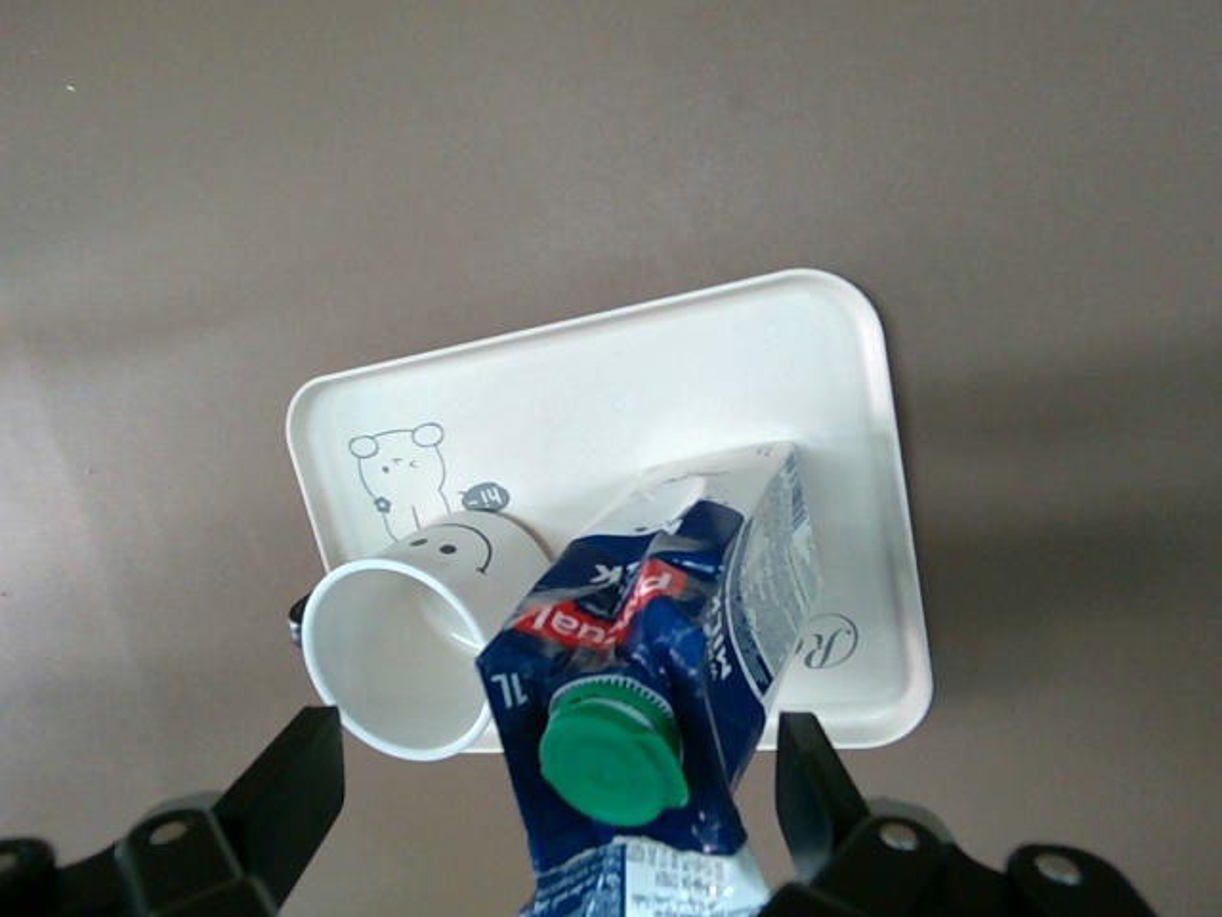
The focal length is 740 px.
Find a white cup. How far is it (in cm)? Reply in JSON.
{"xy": [396, 625], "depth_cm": 38.2}
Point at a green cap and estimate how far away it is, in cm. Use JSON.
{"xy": [608, 749], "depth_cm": 16.0}
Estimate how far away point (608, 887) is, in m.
0.173
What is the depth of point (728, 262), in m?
0.323
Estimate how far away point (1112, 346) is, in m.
0.286
